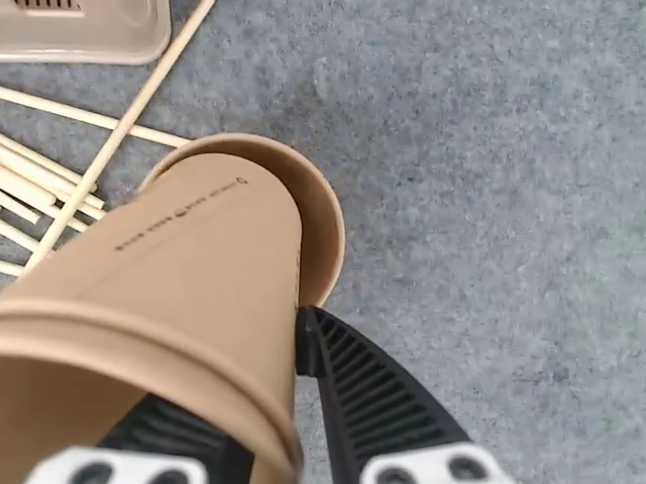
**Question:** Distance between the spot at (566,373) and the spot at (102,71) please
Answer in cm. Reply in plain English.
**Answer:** The actual distance between the spot at (566,373) and the spot at (102,71) is close to 33.7 centimetres.

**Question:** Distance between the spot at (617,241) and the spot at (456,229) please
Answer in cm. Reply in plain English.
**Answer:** The actual distance between the spot at (617,241) and the spot at (456,229) is close to 12.3 centimetres.

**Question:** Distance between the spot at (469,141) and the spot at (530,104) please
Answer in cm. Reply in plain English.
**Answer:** The actual distance between the spot at (469,141) and the spot at (530,104) is close to 4.9 centimetres.

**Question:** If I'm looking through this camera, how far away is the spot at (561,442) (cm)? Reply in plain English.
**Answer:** In camera coordinates, the spot at (561,442) has a depth of 31.6 centimetres.

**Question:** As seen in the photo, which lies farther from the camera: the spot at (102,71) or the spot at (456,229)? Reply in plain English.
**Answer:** Of the spot at (102,71) and the spot at (456,229), the one sitting further away is the spot at (456,229).

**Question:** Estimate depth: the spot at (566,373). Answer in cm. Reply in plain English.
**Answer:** From the viewpoint of this photo, the spot at (566,373) is 31.2 centimetres away.

